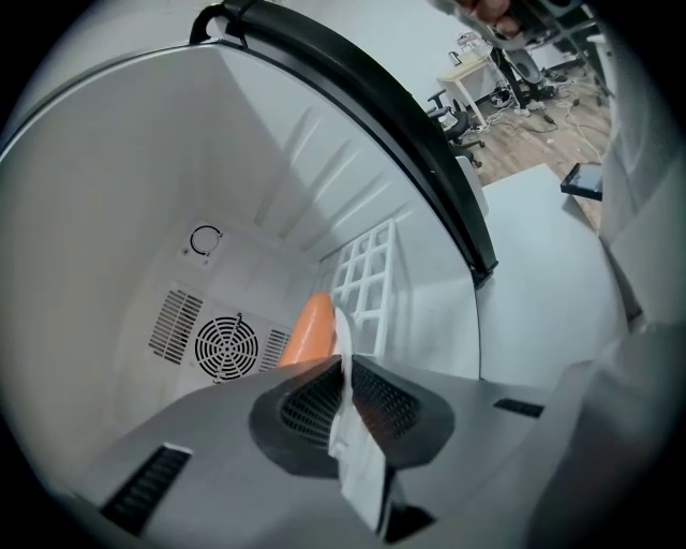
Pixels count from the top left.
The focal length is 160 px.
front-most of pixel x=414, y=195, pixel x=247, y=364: pixel x=414, y=195
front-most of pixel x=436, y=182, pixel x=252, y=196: pixel x=436, y=182
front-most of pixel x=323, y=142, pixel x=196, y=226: pixel x=323, y=142
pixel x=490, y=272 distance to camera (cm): 21.1
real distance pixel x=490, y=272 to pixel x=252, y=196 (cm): 36.4
